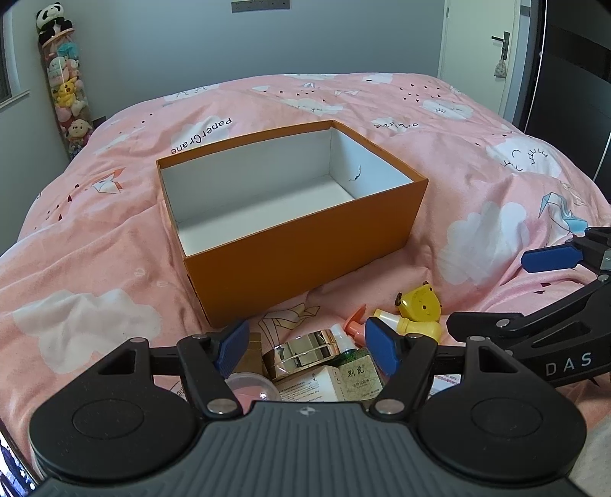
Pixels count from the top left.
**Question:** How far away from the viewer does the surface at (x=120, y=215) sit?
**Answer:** 0.367 m

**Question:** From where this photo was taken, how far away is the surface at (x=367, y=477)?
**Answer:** 0.039 m

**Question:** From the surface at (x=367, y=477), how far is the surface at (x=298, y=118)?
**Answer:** 0.733 m

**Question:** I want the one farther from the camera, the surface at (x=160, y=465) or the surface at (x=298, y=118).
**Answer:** the surface at (x=298, y=118)

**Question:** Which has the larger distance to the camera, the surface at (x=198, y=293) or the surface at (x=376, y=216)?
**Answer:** the surface at (x=376, y=216)

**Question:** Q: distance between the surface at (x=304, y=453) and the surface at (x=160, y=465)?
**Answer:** 0.029 m

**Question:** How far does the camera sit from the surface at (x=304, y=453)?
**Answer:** 0.046 m

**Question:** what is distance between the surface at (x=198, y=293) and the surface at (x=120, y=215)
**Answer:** 0.242 m

